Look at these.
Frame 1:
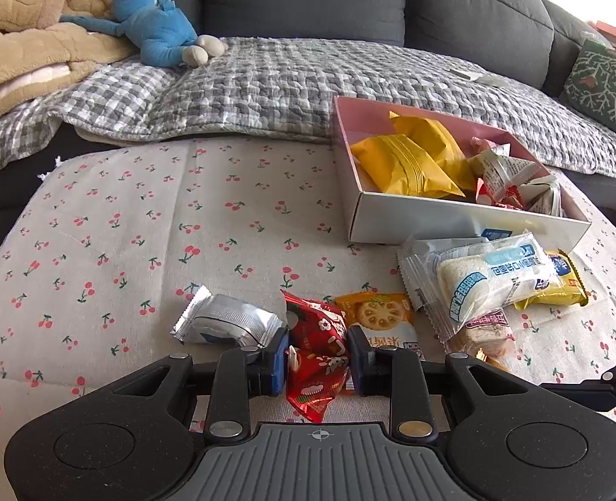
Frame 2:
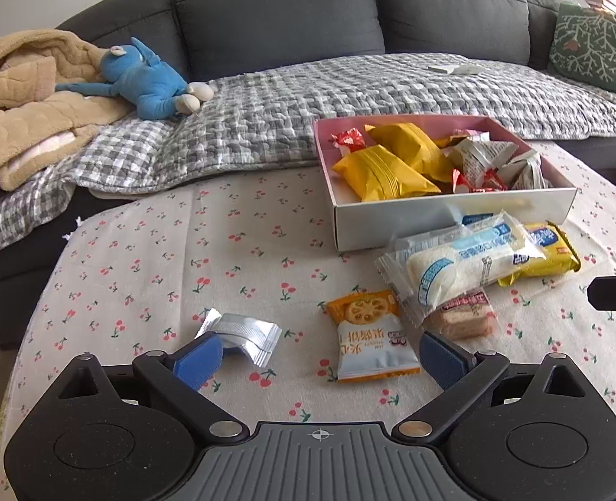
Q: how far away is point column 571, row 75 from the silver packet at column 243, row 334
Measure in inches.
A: 48.8 inches
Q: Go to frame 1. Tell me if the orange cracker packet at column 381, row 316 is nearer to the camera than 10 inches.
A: yes
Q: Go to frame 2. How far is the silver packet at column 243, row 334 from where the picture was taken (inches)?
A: 8.0 inches
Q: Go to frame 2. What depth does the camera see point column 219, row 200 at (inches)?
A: 14.8 inches
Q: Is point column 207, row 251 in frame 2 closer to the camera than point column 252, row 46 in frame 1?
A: yes
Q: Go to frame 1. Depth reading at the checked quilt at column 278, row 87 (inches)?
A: 14.9 inches
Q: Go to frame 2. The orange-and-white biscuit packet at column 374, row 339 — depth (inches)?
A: 7.7 inches
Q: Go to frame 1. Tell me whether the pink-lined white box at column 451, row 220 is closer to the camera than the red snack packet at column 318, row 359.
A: no
